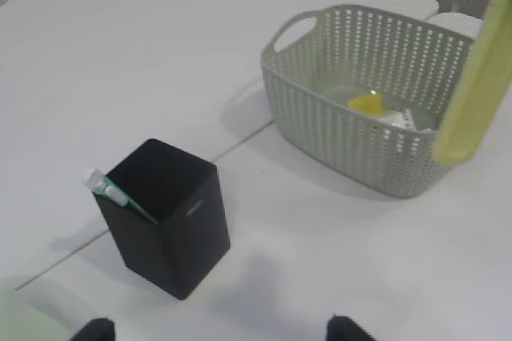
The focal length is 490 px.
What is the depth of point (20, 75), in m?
0.706
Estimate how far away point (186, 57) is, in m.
0.681
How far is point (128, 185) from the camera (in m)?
0.414
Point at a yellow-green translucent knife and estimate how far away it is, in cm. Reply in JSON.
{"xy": [502, 42], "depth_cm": 14.3}
